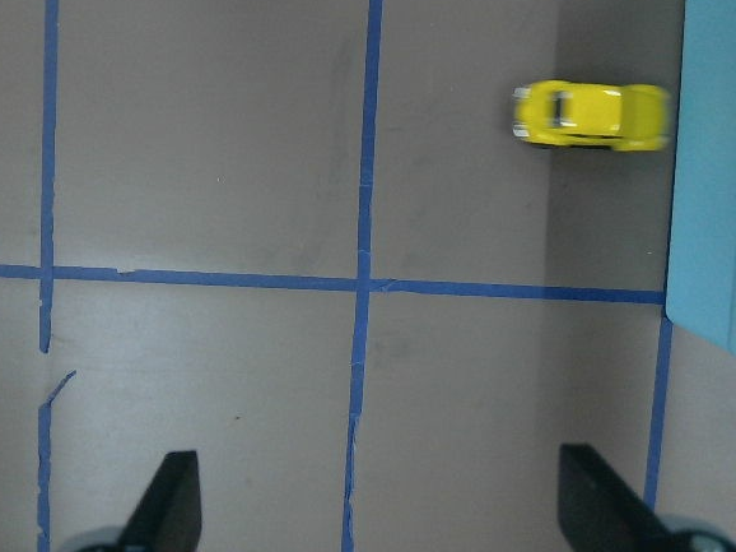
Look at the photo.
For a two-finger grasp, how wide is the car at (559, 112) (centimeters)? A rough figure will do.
About 4 cm.

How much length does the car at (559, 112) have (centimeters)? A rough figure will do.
About 11 cm.

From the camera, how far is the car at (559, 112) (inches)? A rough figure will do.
About 17 in.

